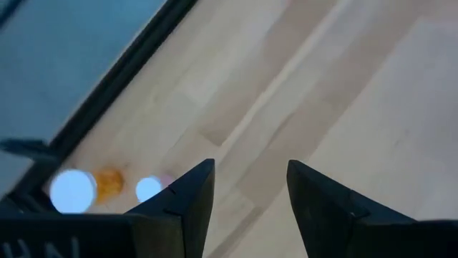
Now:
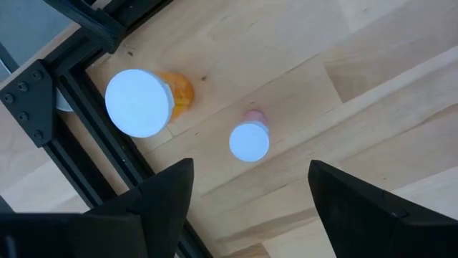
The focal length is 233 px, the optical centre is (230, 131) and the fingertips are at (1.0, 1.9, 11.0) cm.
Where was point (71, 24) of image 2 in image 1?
[28, 162]
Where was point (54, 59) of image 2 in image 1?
[16, 189]
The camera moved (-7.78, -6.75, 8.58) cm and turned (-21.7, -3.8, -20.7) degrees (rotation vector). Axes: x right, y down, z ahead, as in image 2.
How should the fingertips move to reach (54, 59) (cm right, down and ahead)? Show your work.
In image 1: (16, 189)
Lens distortion: small
Without the rotation = (16, 189) rotated by (21.7, 3.8, 20.7) degrees = (44, 25)
Disparity in y = 25 - 59 = -34 px
Pixels from centre = 25 - 131 = -106 px
Depth = (focal length · move down - pixels from centre · move ahead) / disparity = (233 · (-6.75) - (-106) · 8.58) / (-34) = (-1572.75 - (-909.48)) / (-34) = -663.27 / (-34) = 19.5 cm
Right of the camera ≈ -15.0 cm
Down from the camera ≈ -6.1 cm
Offset = (right, down, depth) - fingertips = (-15.0, -6.1, 19.5) - (1.0, 1.9, 11.0) = (-16.0, -8.0, 8.5) cm
Between the fingers? no
